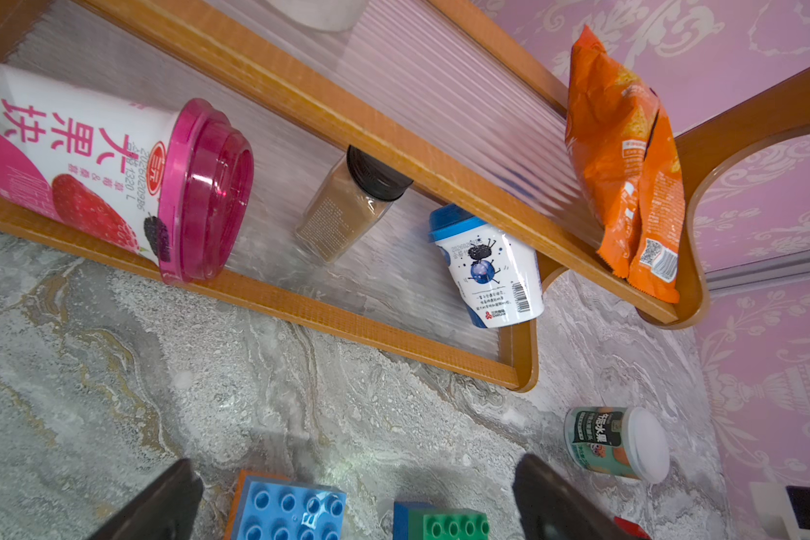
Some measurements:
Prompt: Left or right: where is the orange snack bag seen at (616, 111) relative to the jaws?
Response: Right for the orange snack bag seen at (616, 111).

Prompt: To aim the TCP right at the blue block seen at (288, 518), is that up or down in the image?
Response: Down, in the camera frame.

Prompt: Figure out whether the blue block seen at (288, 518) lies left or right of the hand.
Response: It's left for the blue block seen at (288, 518).

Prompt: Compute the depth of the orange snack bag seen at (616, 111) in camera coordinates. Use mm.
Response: 198 mm, roughly.

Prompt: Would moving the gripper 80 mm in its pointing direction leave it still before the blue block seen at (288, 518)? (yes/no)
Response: No.

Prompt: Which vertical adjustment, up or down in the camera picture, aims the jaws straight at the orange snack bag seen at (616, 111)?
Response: Up in the wrist-cam view.

